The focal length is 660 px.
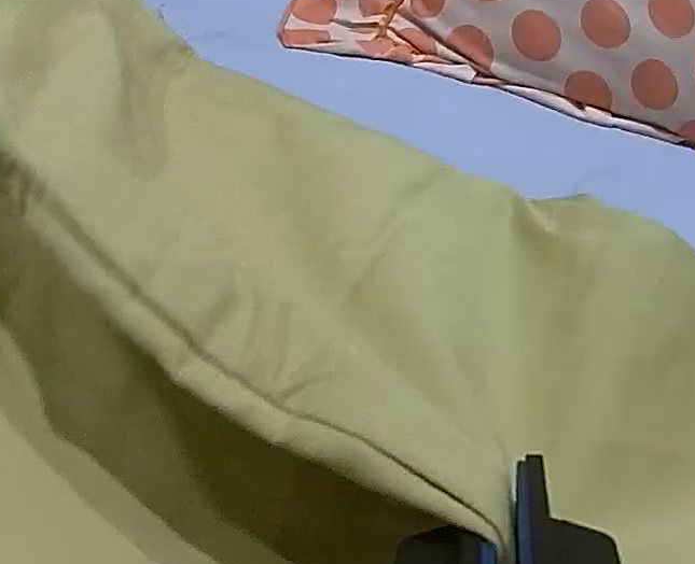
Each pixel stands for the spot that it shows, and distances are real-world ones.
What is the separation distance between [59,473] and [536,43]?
1.033 feet

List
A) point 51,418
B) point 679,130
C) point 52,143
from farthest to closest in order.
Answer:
point 679,130, point 51,418, point 52,143

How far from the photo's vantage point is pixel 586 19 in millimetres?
329

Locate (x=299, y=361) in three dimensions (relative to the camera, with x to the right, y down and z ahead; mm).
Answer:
(-8, 13, 109)

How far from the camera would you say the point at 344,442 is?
97 mm

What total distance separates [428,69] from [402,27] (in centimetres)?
3.5

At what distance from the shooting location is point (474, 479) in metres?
0.09

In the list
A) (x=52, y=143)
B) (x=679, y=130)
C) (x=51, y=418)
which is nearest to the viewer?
(x=52, y=143)

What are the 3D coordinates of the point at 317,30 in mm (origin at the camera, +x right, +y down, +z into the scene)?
(-22, -142, 361)

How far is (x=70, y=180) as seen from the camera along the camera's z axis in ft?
0.40

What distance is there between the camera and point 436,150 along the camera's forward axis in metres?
0.30

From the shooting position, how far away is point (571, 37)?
33.4cm

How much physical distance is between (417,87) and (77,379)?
0.24 metres

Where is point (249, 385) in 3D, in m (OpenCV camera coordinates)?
(-0.016, 0.016, 0.105)

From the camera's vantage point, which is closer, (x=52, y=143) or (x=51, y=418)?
(x=52, y=143)

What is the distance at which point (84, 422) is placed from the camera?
0.501 feet

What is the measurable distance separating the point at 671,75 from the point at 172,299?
323 mm

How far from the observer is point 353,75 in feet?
1.10

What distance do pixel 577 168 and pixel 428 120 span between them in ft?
0.25

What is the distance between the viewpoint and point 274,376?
0.349 feet

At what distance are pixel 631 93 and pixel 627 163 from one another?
49 mm
